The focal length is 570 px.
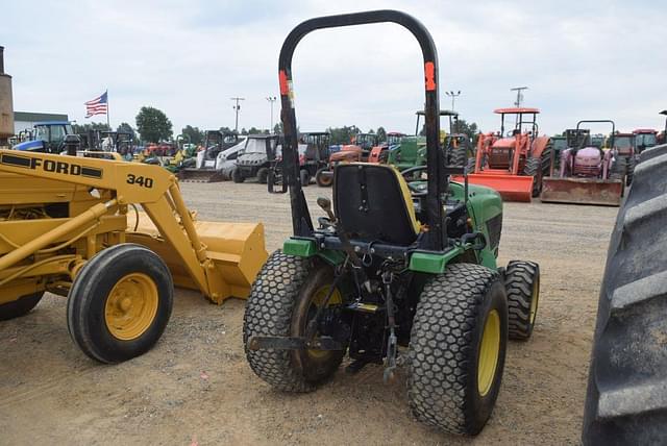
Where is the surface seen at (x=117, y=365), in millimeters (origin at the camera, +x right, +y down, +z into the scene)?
(-1561, 1027, 4102)

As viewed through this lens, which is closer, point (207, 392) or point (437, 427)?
point (437, 427)

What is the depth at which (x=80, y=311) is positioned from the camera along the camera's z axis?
3828 mm

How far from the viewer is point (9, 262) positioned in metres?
3.79

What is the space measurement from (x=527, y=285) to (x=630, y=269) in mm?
3001

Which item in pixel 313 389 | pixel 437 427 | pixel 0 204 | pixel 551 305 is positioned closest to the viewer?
pixel 437 427

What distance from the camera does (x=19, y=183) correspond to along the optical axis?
436cm

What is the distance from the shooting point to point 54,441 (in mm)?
3150

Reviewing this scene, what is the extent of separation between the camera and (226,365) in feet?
13.5

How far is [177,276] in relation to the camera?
5.74m

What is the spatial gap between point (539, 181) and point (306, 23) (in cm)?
1307

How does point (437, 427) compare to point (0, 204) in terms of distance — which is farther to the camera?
point (0, 204)

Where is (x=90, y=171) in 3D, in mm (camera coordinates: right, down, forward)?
(-1808, -383, 4223)

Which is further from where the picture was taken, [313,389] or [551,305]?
[551,305]

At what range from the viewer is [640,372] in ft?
4.24

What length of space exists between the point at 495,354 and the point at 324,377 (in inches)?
43.6

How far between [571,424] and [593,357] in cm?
205

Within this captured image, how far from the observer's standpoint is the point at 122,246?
165 inches

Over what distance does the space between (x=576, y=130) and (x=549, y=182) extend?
6.63 feet

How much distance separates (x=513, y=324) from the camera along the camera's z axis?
4340 millimetres

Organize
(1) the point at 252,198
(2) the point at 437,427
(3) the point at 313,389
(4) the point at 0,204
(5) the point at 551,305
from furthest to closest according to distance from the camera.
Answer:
1. (1) the point at 252,198
2. (5) the point at 551,305
3. (4) the point at 0,204
4. (3) the point at 313,389
5. (2) the point at 437,427

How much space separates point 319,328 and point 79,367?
191 centimetres

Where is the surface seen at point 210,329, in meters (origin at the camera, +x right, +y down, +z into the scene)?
(-1.05, 0.90, 4.81)
